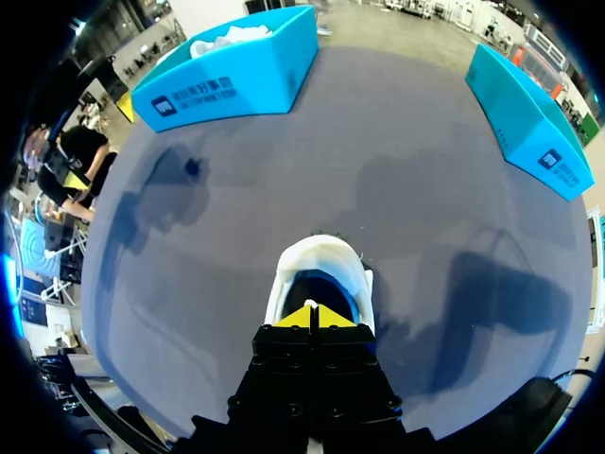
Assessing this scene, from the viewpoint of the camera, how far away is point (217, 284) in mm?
218

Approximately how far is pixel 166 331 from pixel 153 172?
0.299 meters

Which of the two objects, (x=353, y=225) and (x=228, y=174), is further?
(x=228, y=174)

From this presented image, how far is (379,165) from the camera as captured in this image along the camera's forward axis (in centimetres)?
24.0

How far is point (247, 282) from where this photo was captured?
21.6 cm

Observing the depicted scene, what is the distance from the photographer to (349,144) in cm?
25.3

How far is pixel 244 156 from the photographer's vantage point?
265mm

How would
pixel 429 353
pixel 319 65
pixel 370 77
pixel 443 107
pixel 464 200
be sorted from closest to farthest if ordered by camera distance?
pixel 429 353, pixel 464 200, pixel 443 107, pixel 370 77, pixel 319 65

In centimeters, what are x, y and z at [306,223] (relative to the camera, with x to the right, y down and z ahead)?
(-1.0, -1.0, 22.8)

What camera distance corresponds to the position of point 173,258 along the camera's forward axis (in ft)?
0.764

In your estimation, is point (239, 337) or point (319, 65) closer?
point (239, 337)

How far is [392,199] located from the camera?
0.227 metres

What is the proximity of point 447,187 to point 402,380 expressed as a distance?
0.253 meters

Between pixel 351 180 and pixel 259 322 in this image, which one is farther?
pixel 351 180

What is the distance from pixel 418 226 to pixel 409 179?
64 mm

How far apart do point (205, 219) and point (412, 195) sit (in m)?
0.274

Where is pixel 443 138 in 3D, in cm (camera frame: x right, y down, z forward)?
(20.6, -15.1, 24.6)

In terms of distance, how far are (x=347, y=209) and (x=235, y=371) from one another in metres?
0.242

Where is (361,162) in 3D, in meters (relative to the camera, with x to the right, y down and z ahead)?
(0.060, -0.092, 0.244)

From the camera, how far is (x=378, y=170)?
23.8cm

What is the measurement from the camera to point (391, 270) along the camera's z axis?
0.672 feet

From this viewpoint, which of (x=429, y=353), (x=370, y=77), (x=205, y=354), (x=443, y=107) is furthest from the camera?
(x=370, y=77)

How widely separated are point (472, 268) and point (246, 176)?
32.4cm
